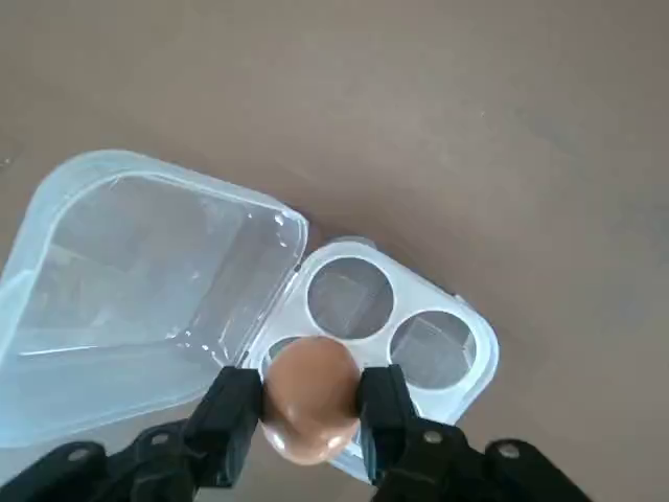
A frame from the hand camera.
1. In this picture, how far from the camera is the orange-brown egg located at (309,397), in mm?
128 millimeters, roughly.
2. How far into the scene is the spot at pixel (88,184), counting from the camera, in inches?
Depth: 4 inches.
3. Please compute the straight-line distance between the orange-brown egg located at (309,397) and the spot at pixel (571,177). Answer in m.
Estimated: 0.17 meters.
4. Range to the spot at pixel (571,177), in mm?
Maybe 201 millimeters.
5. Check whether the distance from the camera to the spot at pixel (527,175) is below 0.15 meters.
No.
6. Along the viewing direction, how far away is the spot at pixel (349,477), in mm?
Approximately 245 millimeters.
